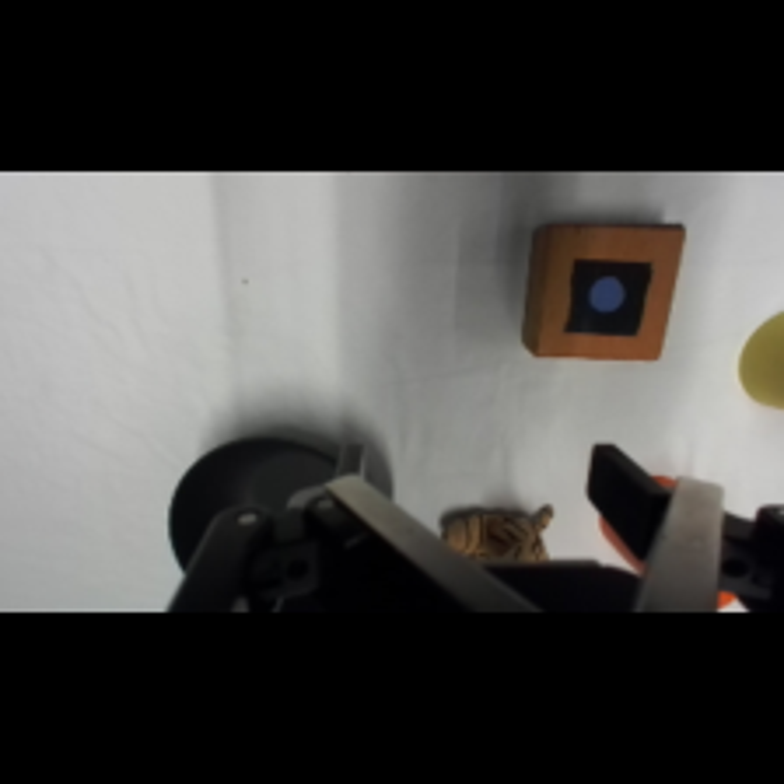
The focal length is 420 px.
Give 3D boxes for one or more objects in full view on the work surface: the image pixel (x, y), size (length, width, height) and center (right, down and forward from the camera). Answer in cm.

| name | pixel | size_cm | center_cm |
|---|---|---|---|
| orange wooden box | [554, 246] | [9.1, 8.7, 3.8] | [14.2, -7.0, 30.1] |

